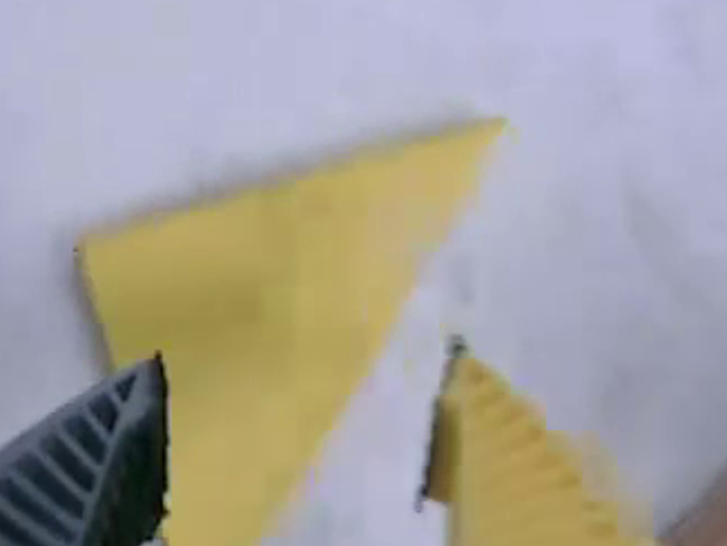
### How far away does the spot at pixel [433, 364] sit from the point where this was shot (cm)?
16.7 cm.

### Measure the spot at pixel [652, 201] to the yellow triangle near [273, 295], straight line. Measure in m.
I get 0.061 m.

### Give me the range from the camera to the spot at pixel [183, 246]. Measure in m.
Somewhere near 0.150 m.

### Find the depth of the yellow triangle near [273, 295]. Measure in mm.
153 mm.

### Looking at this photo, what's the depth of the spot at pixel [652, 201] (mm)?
The spot at pixel [652, 201] sits about 164 mm away.

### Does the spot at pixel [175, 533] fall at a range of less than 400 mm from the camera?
yep

